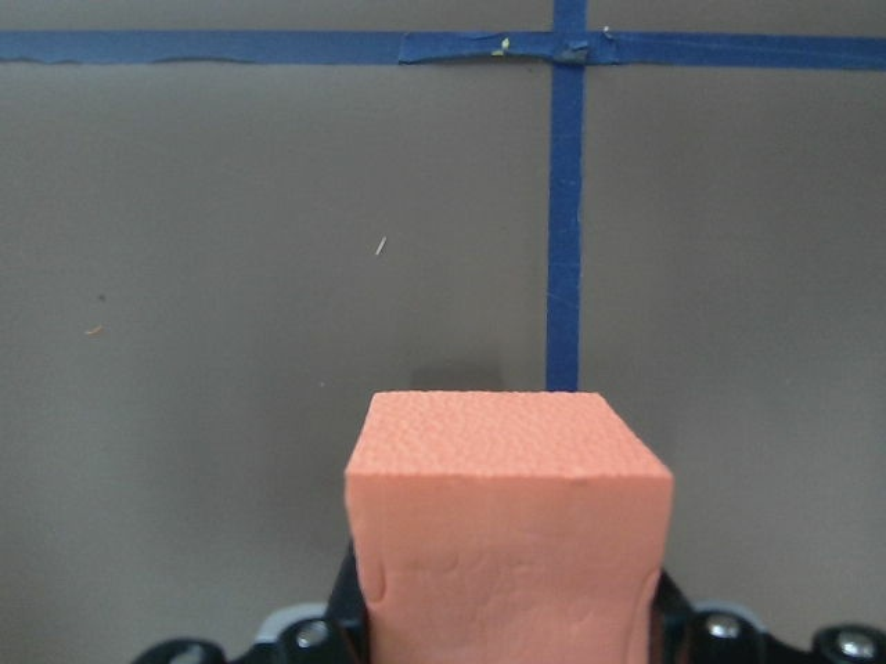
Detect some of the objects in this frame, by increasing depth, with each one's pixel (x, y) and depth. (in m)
- blue tape: [263, 47]; 0.190 m
- blue tape: [582, 49]; 0.191 m
- blue tape: [562, 350]; 0.195 m

